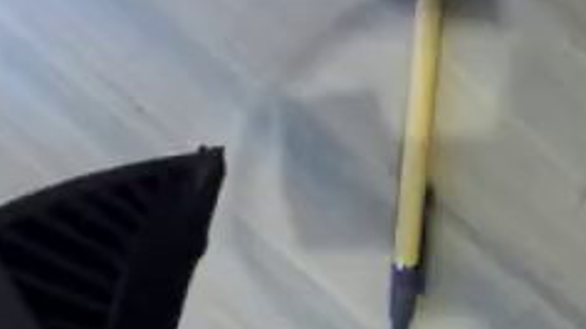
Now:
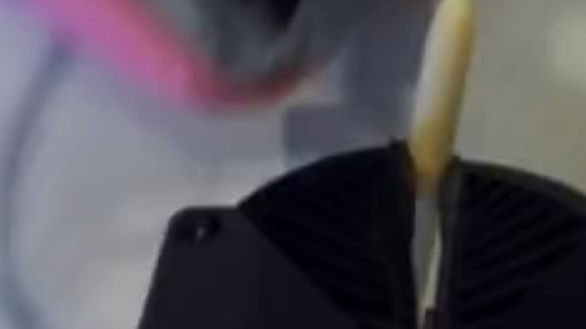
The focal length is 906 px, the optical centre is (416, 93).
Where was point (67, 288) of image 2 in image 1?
[259, 66]
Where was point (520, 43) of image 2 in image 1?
out of view
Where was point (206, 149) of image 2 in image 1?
out of view
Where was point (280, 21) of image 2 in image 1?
out of view
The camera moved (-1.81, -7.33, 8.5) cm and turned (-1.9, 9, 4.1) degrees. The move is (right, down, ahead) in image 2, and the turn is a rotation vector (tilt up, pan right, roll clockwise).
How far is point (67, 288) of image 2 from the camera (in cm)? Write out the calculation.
In image 1: (259, 66)
Lens distortion: small
Without the rotation = (259, 66) rotated by (1.9, -9, -4.1) degrees = (104, 51)
Parallax in y = 51 − 288 = -237 px
Pixels from centre = 51 − 93 = -42 px
Depth = (focal length × move down − pixels from centre × move ahead) / parallax = (906 × (-7.33) − (-42) × 8.5) / (-237) = (-6640.98 − (-357)) / (-237) = -6283.98 / (-237) = 26.5 cm
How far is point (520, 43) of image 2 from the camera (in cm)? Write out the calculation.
In image 1: out of view, so can't triangulate
Estimated depth ≈ 26.5 cm
